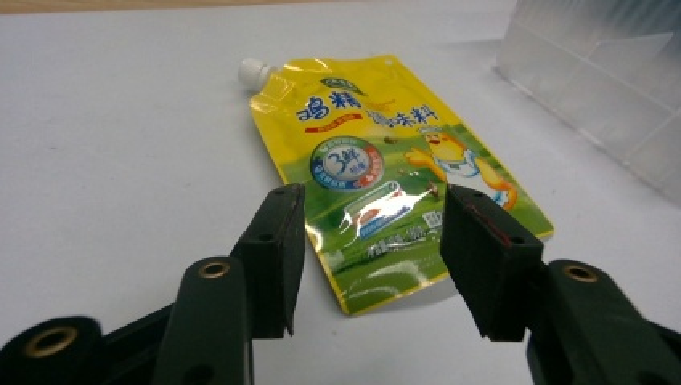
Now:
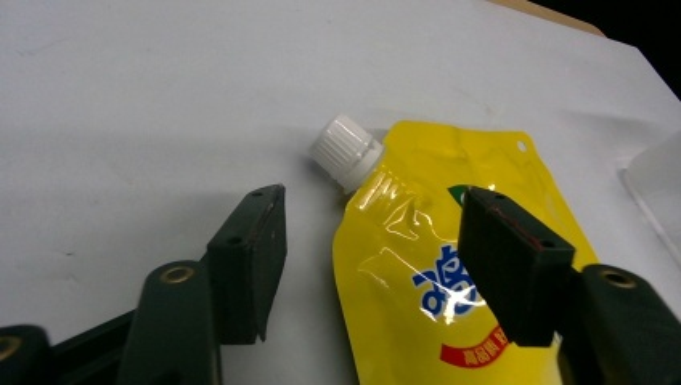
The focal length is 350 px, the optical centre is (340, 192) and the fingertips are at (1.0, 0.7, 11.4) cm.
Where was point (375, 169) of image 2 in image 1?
[271, 76]
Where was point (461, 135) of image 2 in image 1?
[339, 63]
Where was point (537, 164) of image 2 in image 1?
[399, 67]
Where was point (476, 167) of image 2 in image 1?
[349, 75]
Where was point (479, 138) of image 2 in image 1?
[353, 64]
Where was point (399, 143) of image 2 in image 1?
[290, 70]
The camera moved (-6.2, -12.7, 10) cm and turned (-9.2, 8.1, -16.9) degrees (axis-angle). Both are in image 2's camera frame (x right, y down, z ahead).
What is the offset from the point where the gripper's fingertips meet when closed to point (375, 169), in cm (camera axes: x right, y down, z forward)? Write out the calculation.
In image 1: (271, 76)
Lens distortion: small
Corrected for the turn = (271, 76) rotated by (9.2, -8.1, 16.9) degrees = (261, -20)
Disparity in y = -20 − 169 = -189 px
Pixels from centre = -20 − 192 = -212 px
Depth = (focal length × move down − pixels from centre × move ahead) / disparity = (350 × (-12.7) − (-212) × 10) / (-189) = (-4445 − (-2120)) / (-189) = -2325 / (-189) = 12.3 cm
Right of the camera = (x − centre x) × depth / focal length = (375 − 340) × 12.3 / 350 = 1.2 cm
Down from the camera = (y − centre y) × depth / focal length = (169 − 192) × 12.3 / 350 = -0.8 cm
From the fingertips = (right, down, depth) − fingertips = (1.2, -0.8, 12.3) − (1.0, 0.7, 11.4) = (0.2, -1.5, 0.9) cm
Would closing now pinch that exact spot? maybe
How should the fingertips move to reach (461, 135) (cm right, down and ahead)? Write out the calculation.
In image 1: (339, 63)
Lens distortion: small
Corrected for the turn = (339, 63) rotated by (9.2, -8.1, 16.9) degrees = (337, -7)
Disparity in y = -7 − 135 = -142 px
Pixels from centre = -7 − 192 = -199 px
Depth = (focal length × move down − pixels from centre × move ahead) / disparity = (350 × (-12.7) − (-199) × 10) / (-142) = (-4445 − (-1990)) / (-142) = -2455 / (-142) = 17.3 cm
Right of the camera = (x − centre x) × depth / focal length = (461 − 340) × 17.3 / 350 = 6.0 cm
Down from the camera = (y − centre y) × depth / focal length = (135 − 192) × 17.3 / 350 = -2.8 cm
From the fingertips = (right, down, depth) − fingertips = (6.0, -2.8, 17.3) − (1.0, 0.7, 11.4) = (5.0, -3.5, 5.9) cm
Would closing now pinch that exact spot? no
